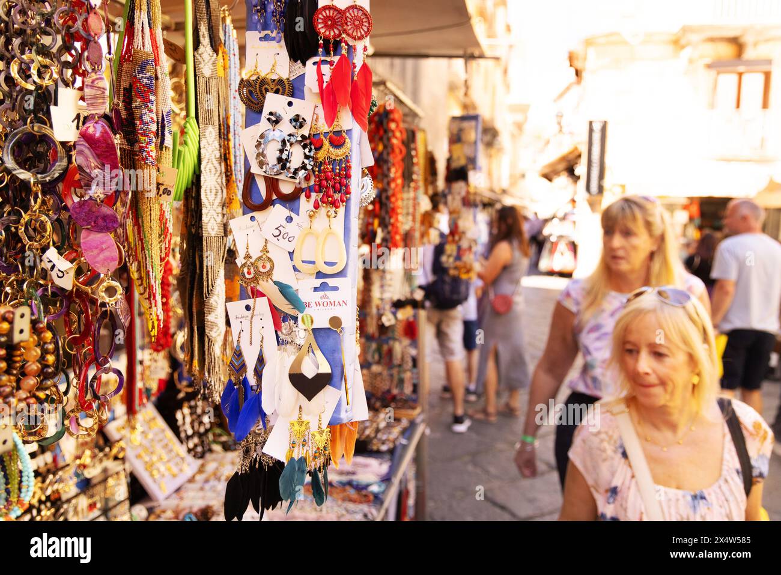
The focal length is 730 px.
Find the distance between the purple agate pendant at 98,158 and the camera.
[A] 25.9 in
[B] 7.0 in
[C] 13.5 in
A
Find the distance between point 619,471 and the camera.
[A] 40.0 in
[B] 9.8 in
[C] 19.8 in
A
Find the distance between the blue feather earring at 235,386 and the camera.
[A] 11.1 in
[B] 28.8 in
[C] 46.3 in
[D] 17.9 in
B
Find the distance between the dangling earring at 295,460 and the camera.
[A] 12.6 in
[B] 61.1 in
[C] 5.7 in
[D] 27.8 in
D
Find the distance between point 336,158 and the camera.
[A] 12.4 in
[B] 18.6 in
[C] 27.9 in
C
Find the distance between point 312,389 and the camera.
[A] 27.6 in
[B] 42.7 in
A
